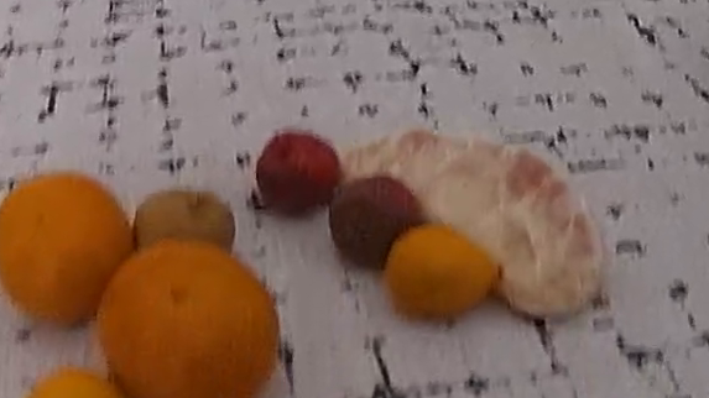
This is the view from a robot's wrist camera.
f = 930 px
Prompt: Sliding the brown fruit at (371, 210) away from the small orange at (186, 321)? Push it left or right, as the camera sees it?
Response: right

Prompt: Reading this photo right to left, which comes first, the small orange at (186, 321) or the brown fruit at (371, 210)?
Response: the brown fruit

